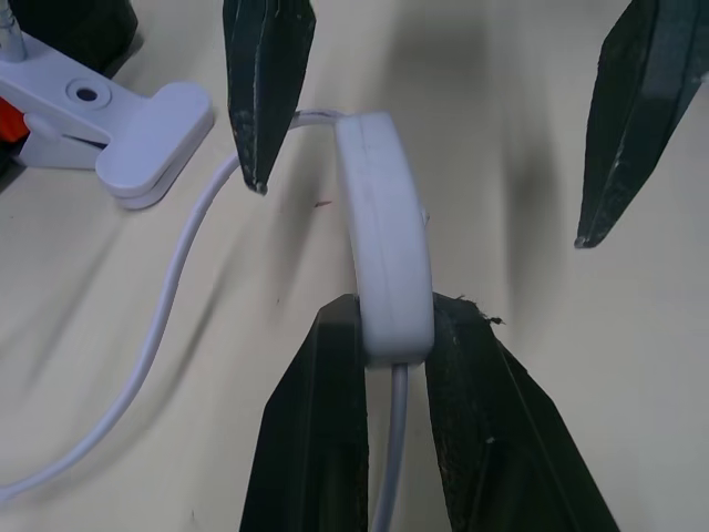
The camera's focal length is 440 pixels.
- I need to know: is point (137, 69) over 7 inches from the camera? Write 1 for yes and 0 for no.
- 1
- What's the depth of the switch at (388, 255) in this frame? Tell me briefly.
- The camera sees the switch at (388, 255) at a depth of 3.2 inches.
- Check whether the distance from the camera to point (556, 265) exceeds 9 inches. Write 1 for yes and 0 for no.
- 0
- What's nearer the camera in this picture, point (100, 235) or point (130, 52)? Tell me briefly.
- From the camera's viewpoint, the closer of point (100, 235) and point (130, 52) is point (100, 235).
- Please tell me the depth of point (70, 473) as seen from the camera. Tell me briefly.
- Point (70, 473) is at a depth of 5.2 inches.
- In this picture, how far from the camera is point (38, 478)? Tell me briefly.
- Point (38, 478) appears at a camera distance of 5.2 inches.
